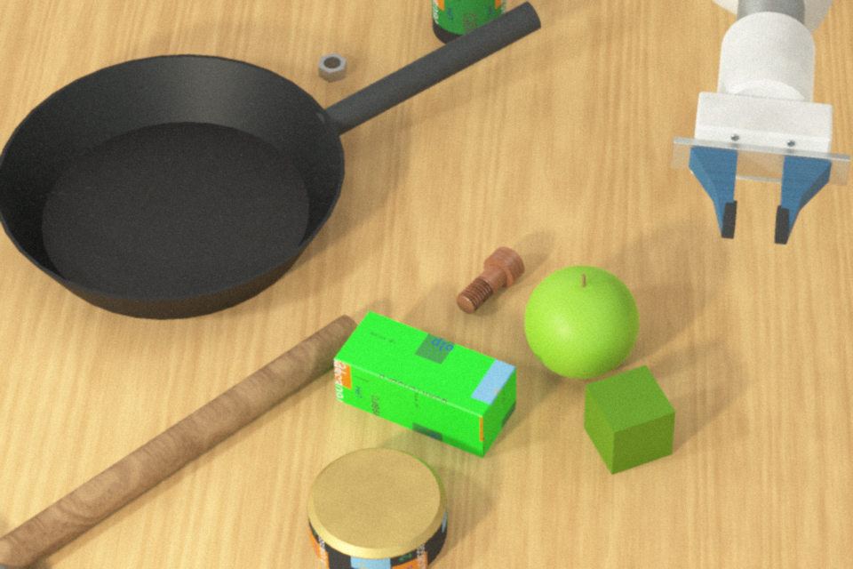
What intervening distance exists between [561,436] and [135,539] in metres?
0.277

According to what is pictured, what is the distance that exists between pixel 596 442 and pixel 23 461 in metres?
0.364

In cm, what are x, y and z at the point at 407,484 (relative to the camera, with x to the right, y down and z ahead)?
(-1.2, 12.2, 147.5)

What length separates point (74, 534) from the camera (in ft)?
4.868

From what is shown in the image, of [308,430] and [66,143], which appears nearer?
[308,430]

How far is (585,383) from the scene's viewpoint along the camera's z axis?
1573mm

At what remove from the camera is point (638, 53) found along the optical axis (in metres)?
1.789

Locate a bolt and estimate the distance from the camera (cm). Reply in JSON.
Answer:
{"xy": [490, 279], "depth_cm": 161.1}

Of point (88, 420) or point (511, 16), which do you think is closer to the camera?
point (88, 420)

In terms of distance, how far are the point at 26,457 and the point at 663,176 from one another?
19.21 inches

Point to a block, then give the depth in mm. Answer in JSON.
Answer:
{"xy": [629, 420], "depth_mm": 1496}

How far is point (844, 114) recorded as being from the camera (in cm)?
174.0

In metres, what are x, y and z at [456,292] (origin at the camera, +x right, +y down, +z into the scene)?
(0.020, 0.005, 1.630)

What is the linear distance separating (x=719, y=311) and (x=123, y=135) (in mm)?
449

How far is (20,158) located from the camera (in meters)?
1.679

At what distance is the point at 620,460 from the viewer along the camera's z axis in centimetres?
151.3

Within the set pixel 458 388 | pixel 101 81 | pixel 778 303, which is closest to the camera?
pixel 458 388

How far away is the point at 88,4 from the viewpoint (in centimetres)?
184.1

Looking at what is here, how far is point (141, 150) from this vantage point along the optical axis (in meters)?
1.725
